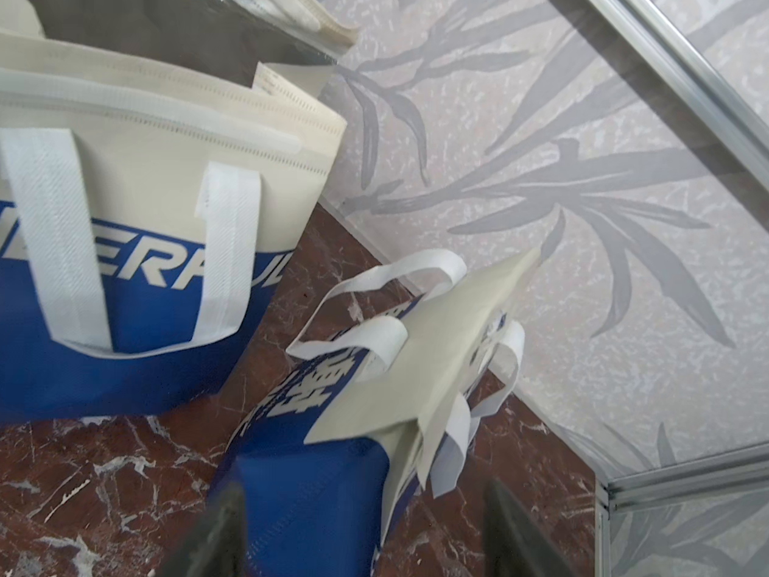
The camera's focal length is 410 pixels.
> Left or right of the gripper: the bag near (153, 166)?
Left
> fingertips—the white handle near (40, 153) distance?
185 mm
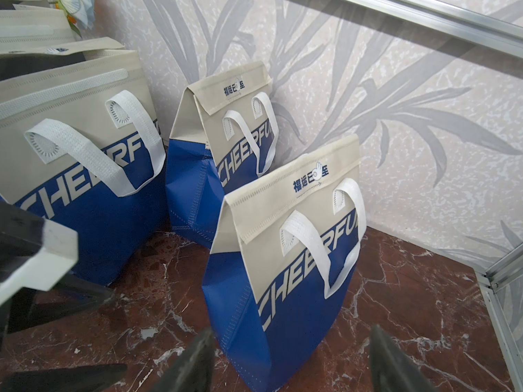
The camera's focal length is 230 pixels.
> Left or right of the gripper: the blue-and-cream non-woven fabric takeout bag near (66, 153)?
Left
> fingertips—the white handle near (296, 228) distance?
116 mm
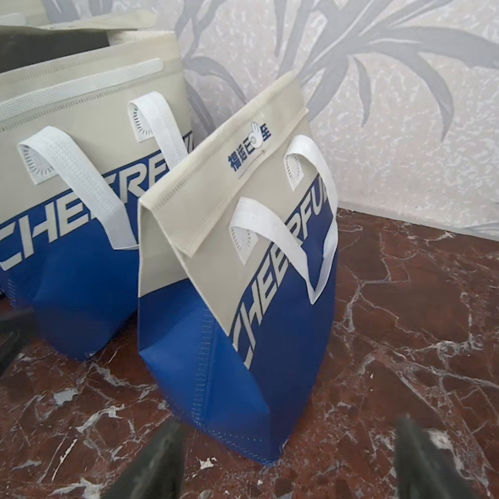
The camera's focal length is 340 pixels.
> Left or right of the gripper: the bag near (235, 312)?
Left
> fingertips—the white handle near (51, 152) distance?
256 mm
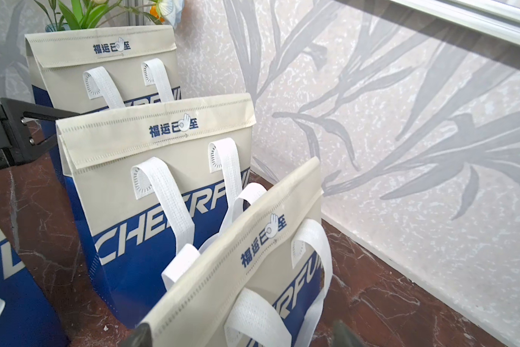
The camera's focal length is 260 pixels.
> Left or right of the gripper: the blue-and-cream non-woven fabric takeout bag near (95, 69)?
Left
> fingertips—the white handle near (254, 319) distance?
77 mm
